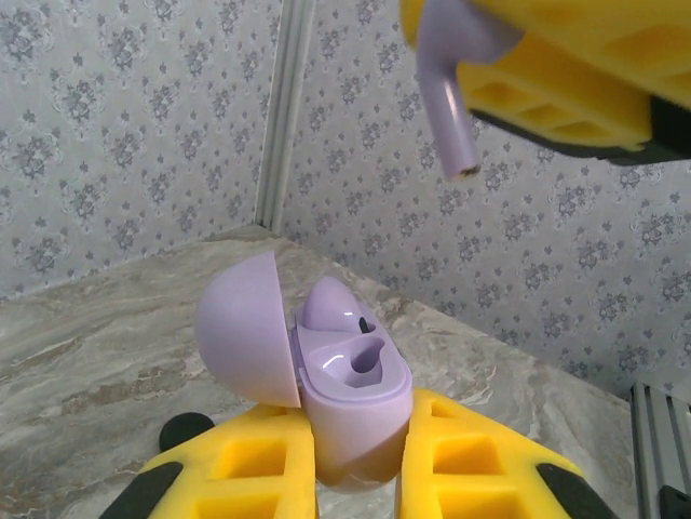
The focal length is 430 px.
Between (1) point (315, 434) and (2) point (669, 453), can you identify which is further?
(2) point (669, 453)

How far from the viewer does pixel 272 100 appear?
80.1 centimetres

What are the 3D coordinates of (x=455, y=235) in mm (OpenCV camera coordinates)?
(180, -43, 731)

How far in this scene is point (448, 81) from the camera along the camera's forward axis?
6.8 cm

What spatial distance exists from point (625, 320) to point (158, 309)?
67.2cm

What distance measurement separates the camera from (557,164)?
2.040 ft

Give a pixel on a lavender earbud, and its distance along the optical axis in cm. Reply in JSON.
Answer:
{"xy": [448, 103], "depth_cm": 6.8}

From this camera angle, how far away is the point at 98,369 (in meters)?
0.44

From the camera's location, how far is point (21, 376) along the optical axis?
1.357ft

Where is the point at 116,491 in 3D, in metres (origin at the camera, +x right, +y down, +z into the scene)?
(-0.189, 0.186, 0.338)

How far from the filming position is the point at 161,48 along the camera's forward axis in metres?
0.58

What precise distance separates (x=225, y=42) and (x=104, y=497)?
62.4 cm

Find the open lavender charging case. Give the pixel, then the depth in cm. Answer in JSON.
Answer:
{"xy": [351, 378], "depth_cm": 8.2}

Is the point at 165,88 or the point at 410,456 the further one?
the point at 165,88

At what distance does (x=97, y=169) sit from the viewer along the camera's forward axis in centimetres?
56.5

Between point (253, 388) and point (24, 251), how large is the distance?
599 millimetres

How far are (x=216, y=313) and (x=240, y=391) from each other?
0.047 ft

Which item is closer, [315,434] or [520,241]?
[315,434]

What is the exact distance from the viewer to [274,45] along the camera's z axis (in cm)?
75.6
